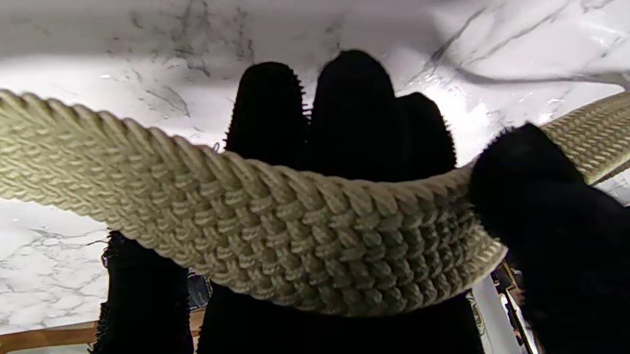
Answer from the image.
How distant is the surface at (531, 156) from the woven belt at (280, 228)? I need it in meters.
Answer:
0.049 m
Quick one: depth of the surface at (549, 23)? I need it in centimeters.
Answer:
15.1 cm
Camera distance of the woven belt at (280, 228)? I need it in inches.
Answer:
3.1 in
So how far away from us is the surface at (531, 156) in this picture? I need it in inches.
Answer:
2.8 in
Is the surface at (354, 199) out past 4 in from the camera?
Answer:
No
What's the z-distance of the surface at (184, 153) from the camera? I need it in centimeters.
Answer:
8.4 cm
